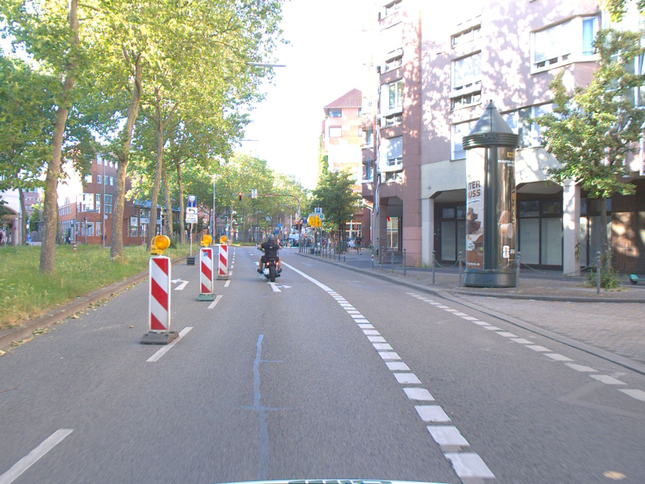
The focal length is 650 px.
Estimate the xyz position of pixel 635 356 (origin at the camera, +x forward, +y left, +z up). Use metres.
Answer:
(9.02, -4.28, -1.49)

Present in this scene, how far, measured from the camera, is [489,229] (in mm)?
19369

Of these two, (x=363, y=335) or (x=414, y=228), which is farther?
(x=414, y=228)

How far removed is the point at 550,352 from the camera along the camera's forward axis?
9.35 metres

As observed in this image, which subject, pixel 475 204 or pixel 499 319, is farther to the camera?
pixel 475 204

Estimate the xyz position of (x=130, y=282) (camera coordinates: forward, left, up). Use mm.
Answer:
(18992, 5660, -1147)

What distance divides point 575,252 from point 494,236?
5.99m

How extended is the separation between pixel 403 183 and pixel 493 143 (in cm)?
1315

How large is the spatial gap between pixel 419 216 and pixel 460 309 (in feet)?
54.9

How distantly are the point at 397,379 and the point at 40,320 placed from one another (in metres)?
6.28

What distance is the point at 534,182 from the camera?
1011 inches

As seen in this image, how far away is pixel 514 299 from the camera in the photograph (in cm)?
1678

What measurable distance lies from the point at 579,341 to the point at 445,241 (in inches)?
935

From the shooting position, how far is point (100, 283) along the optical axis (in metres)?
17.1

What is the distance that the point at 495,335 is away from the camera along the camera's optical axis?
10940 millimetres

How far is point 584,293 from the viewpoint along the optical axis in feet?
55.0

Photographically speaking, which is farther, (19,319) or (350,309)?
(350,309)

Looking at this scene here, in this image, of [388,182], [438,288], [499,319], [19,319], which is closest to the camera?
[19,319]

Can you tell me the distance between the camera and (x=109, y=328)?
10864mm

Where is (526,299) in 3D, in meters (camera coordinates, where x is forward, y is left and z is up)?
(16.81, -5.21, -1.40)

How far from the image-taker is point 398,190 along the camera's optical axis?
32.7m

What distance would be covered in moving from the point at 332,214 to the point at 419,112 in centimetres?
2980

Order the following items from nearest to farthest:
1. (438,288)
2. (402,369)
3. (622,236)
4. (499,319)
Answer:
(402,369) < (499,319) < (438,288) < (622,236)
